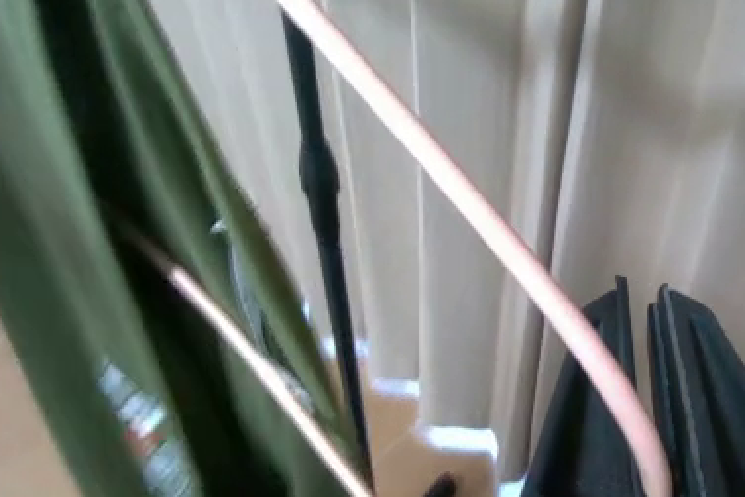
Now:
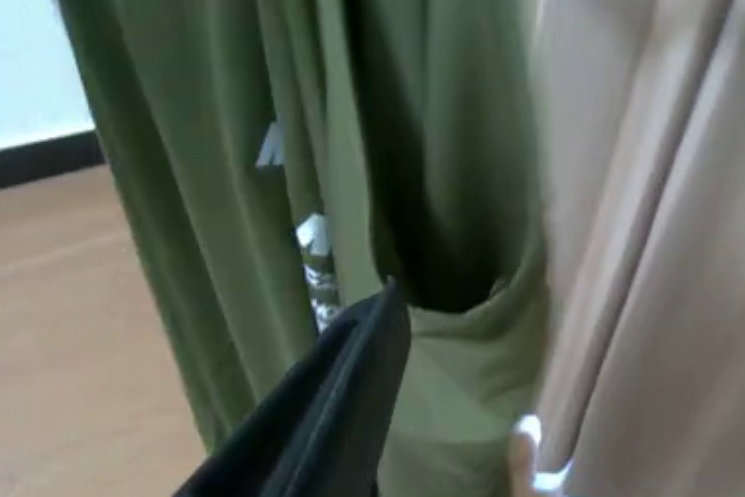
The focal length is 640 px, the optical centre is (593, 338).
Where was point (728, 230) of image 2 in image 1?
[624, 231]
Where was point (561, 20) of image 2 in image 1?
[433, 57]
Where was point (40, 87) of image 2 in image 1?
out of view
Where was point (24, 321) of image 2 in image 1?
out of view
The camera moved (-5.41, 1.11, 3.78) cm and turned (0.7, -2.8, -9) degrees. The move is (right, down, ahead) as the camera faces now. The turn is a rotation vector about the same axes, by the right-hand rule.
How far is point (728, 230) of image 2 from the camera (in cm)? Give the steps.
Match in image 1: (624, 231)
Lens distortion: small
Corrected for the turn = (624, 231) rotated by (-0.7, 2.8, 9) degrees = (671, 247)
Shift in x = 671 - 728 = -57 px
Pixels from centre = 671 - 593 = 78 px
Depth = (focal length * move right - pixels from centre * move ahead) / shift = (640 * (-5.41) - 78 * 3.78) / (-57) = (-3462.4 - 294.84) / (-57) = -3757.24 / (-57) = 65.9 cm
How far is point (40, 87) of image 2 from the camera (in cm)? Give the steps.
Match in image 1: out of view, so can't triangulate
Estimated depth ≈ 136.1 cm
